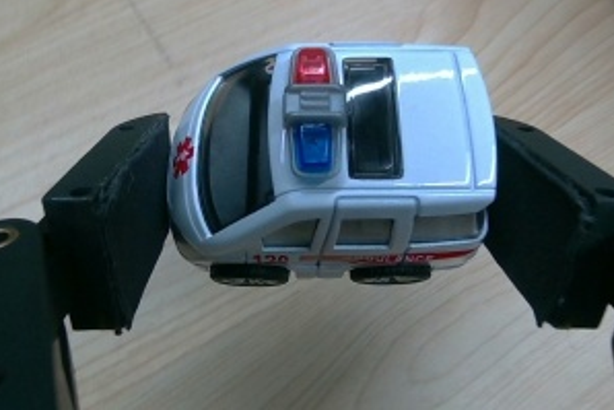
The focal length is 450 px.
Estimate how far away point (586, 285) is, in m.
0.076
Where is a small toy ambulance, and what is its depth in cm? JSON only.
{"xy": [332, 167], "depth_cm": 8.1}
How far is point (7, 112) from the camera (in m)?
0.191
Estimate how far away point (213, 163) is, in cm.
9.2
